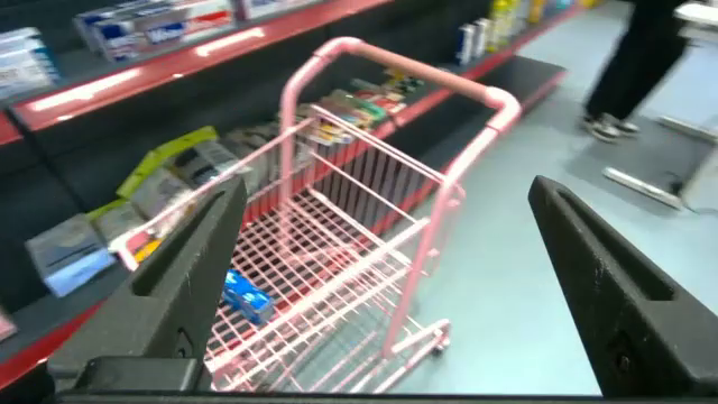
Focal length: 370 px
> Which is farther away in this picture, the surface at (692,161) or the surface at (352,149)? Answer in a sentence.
The surface at (692,161) is more distant.
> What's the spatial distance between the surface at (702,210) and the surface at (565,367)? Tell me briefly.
Estimated: 1115 mm.
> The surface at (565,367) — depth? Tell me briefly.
Roughly 1149 mm from the viewpoint.
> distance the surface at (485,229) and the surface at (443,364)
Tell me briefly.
Somewhere around 591 mm.
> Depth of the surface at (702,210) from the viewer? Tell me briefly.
About 1624 mm from the camera.
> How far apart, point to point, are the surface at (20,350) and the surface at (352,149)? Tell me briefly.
Somewhere around 872 mm.
